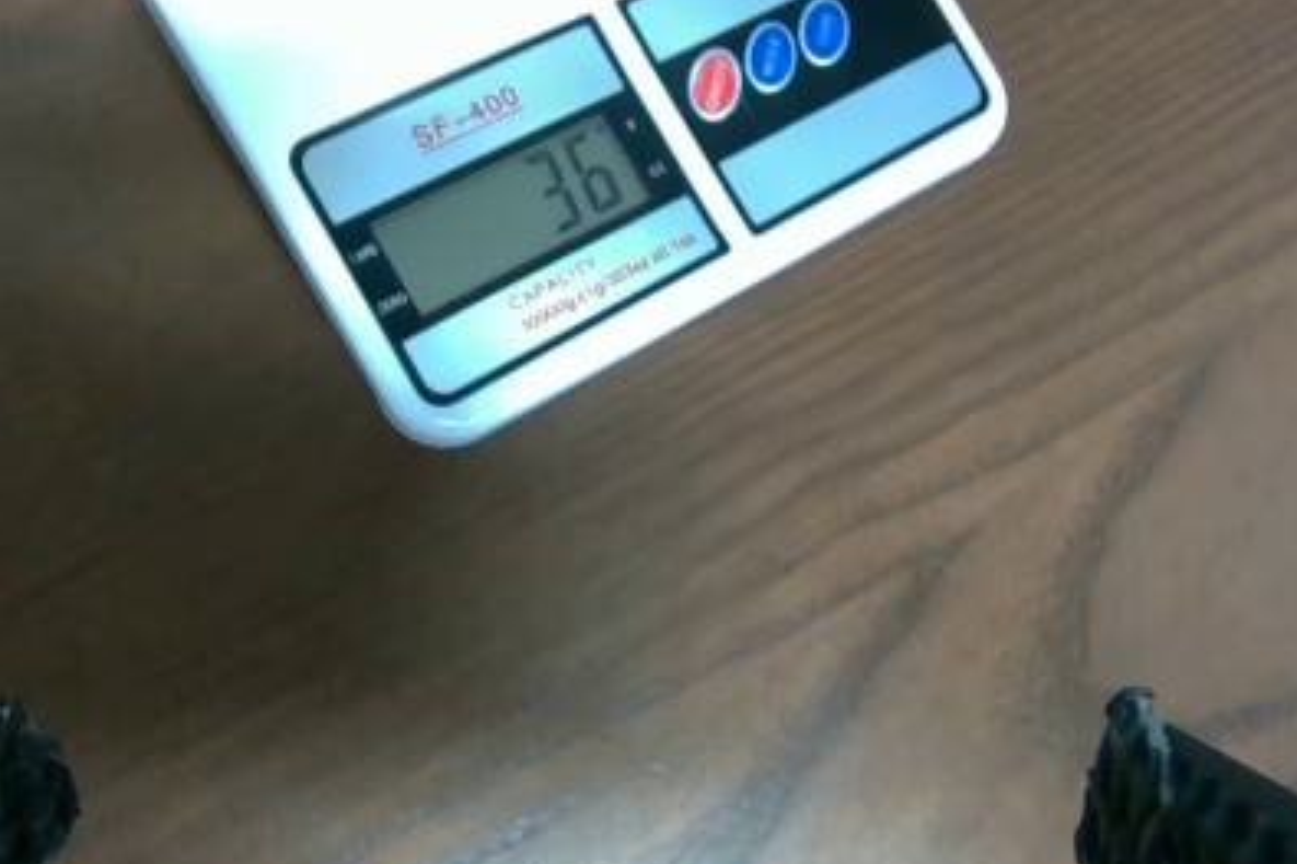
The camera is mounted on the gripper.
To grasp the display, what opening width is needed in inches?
It measures about 0.8 inches.
